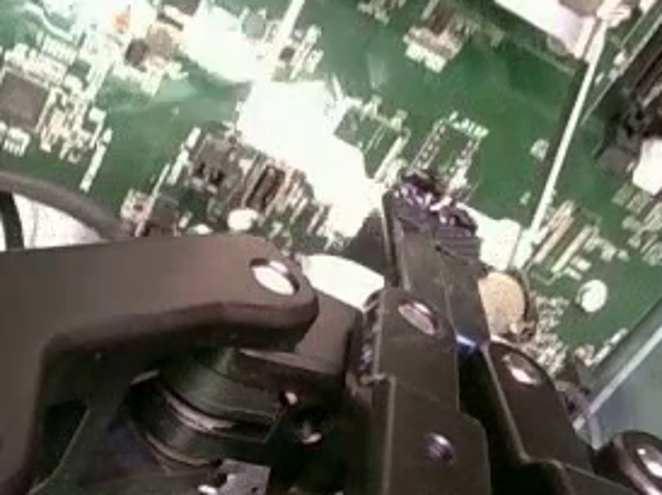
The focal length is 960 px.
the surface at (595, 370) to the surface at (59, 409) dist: 19.0 cm.
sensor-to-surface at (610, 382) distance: 25.2 cm.
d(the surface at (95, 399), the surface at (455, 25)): 14.2 cm.
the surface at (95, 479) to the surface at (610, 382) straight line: 18.0 cm.
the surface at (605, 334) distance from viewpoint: 25.2 cm.
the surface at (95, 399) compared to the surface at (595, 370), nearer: The surface at (95, 399).
